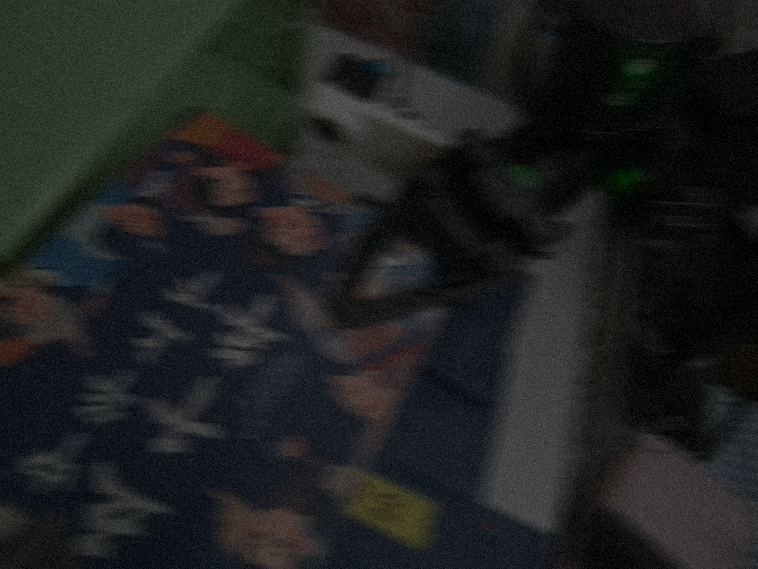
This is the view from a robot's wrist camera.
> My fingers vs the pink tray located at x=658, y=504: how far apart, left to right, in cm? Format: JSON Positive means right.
{"right_cm": 25.4}
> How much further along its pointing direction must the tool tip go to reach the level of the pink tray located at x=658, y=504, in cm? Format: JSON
{"answer_cm": 20.4}
